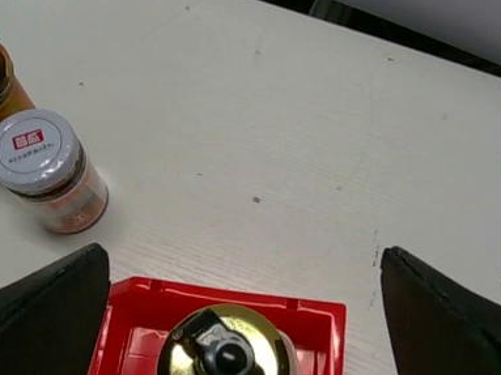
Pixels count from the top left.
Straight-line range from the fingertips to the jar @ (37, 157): 26 centimetres.
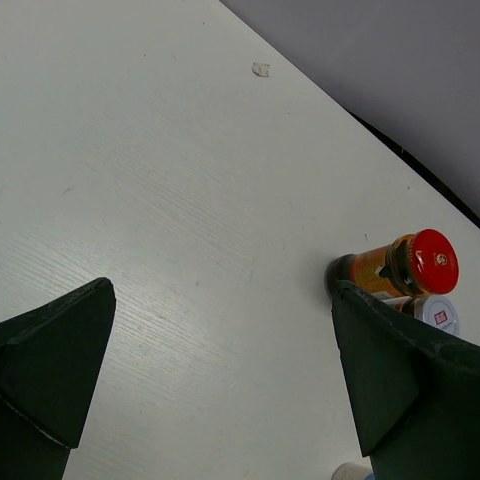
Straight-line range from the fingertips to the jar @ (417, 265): 29 centimetres.
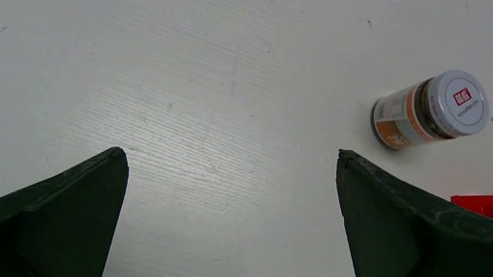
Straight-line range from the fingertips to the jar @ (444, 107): 26 centimetres.
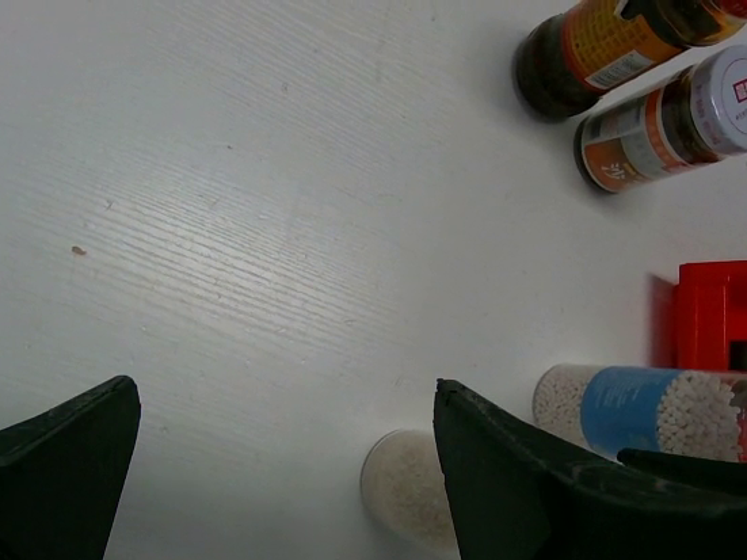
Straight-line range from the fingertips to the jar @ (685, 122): 31 centimetres.
